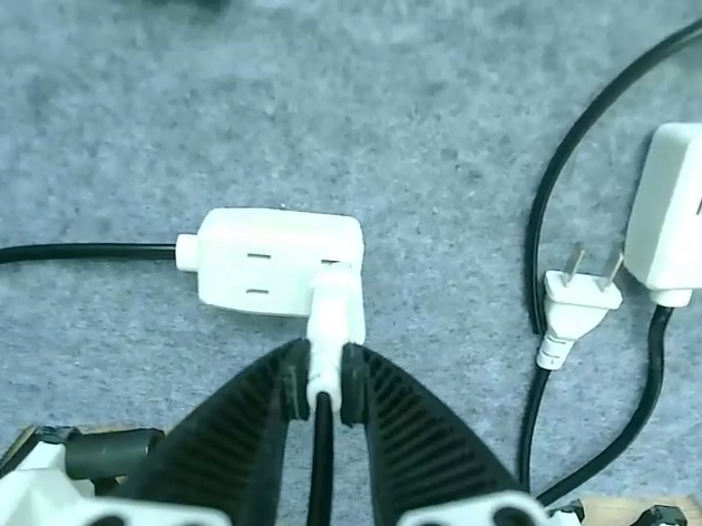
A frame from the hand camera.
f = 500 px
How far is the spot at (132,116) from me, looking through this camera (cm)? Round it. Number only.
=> 15
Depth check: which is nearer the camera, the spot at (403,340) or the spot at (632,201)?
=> spot at (632,201)
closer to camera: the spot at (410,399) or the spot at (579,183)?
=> spot at (410,399)
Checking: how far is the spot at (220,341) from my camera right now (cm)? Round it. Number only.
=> 19
